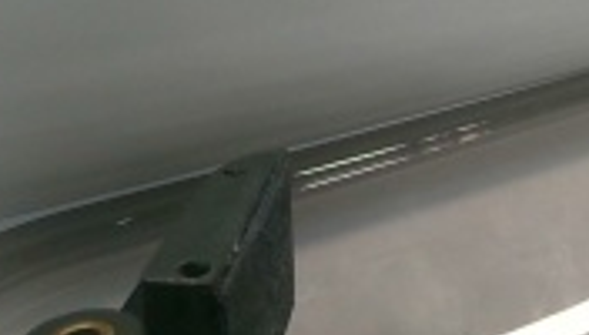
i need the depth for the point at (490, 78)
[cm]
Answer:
Estimated at 16.8 cm.
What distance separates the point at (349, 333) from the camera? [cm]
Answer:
13.8 cm from the camera.
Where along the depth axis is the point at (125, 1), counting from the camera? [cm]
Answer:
It's roughly 11.2 cm from the lens.
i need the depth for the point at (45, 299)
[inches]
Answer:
The camera is 5.4 in from the point at (45, 299).
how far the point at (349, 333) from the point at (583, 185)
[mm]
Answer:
Around 69 mm.
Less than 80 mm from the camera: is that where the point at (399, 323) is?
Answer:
Nope.
